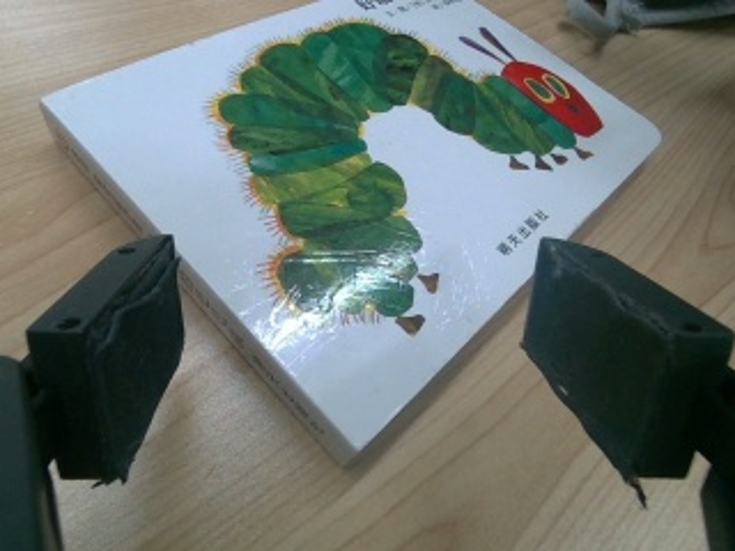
camera distance: pixel (488, 164) less than pixel (99, 350)?
no
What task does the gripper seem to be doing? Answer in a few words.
Reaching to grasp a book
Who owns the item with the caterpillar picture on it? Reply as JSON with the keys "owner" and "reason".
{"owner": null, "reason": "The photo doesn't show who owns it, so I can't tell."}
So how far away from us is pixel (102, 474) in this picture? (in mm) No need to be exact. Use a full sentence.
From the viewpoint of this photo, pixel (102, 474) is 63 millimeters away.
Compute the depth of pixel (678, 72) in camera coordinates. (in mm) No need to be exact. Tell me briefly.
Looking through the camera, pixel (678, 72) is about 248 millimeters away.
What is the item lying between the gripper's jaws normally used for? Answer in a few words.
Reading, especially with children
please estimate depth for the book seen at (343, 207)
(in mm) No need to be exact. Use a full sentence.
Along the camera's viewing axis, the book seen at (343, 207) is 134 millimeters out.
